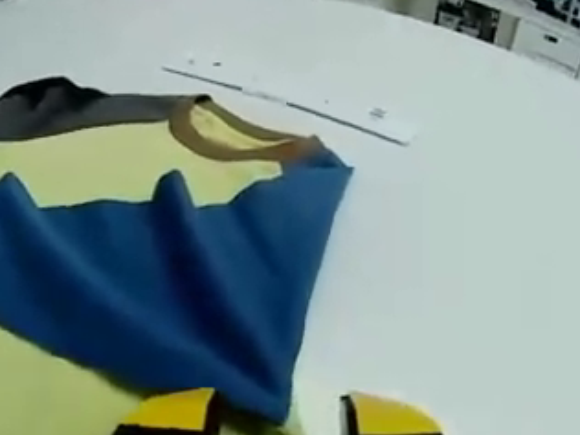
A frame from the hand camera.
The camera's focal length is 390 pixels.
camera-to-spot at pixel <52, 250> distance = 194 mm
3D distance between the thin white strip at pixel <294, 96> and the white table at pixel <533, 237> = 256 mm
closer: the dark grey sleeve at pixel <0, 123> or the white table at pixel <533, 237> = The white table
